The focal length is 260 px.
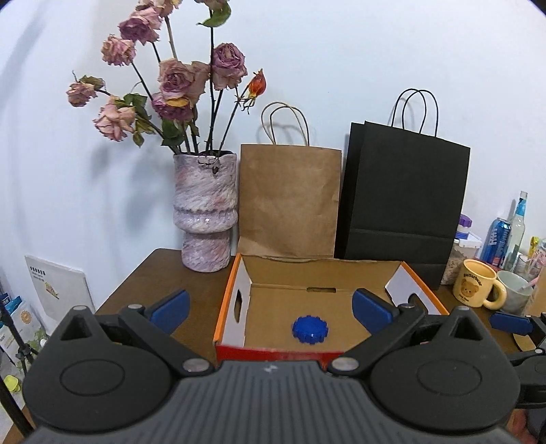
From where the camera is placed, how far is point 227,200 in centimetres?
48.0

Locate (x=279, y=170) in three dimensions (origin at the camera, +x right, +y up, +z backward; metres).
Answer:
(0.015, 0.113, -0.496)

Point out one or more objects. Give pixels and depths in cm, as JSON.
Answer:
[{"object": "yellow bear mug", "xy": [478, 287], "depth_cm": 40.2}, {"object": "open cardboard box", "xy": [229, 301], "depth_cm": 33.3}, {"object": "brown paper bag", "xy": [290, 202], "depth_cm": 50.5}, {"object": "black paper bag", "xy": [406, 202], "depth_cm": 44.2}, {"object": "blue toothed disc", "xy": [310, 329], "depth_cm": 35.7}]

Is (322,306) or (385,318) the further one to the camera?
(322,306)

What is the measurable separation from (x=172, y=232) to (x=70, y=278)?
0.522 m

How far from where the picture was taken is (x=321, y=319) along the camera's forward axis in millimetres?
406

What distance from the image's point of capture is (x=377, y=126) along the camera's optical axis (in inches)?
16.07

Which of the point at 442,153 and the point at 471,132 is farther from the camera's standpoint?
the point at 471,132

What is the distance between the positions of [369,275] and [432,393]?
466 millimetres

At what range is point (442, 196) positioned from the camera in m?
0.429

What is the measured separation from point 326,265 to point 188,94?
377 millimetres

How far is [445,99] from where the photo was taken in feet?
1.500

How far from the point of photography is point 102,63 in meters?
0.464

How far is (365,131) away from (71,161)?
78.3 cm

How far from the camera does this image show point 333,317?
414 millimetres

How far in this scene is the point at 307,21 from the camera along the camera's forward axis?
42.5cm

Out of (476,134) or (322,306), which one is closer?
(322,306)

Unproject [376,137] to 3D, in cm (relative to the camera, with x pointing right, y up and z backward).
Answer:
(18.9, 16.4, -41.4)
